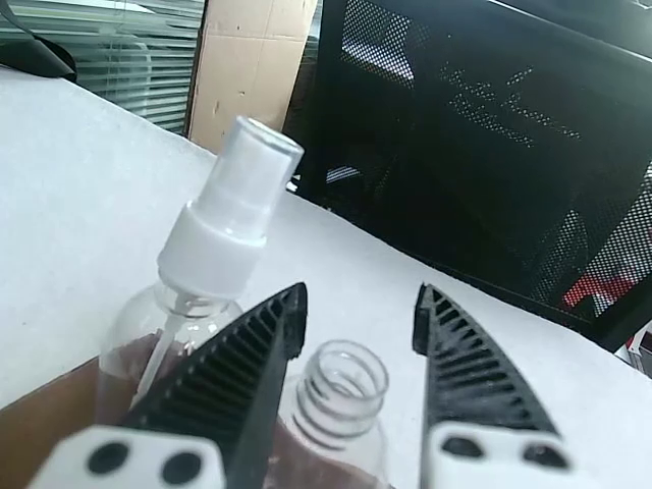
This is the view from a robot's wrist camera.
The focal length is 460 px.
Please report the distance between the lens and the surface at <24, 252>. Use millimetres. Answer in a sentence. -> The distance between the lens and the surface at <24, 252> is 265 millimetres.
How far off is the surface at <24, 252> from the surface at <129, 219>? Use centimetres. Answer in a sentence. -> The surface at <129, 219> and the surface at <24, 252> sit about 7 centimetres from each other.
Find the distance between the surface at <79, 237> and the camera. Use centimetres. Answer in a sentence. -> Looking through the camera, the surface at <79, 237> is about 29 centimetres away.
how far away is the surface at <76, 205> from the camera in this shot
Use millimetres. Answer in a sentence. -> The z-distance from the camera to the surface at <76, 205> is 320 millimetres.
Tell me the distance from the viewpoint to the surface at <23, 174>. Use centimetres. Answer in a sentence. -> Along the camera's viewing axis, the surface at <23, 174> is 33 centimetres out.
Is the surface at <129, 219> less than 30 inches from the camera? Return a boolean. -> true
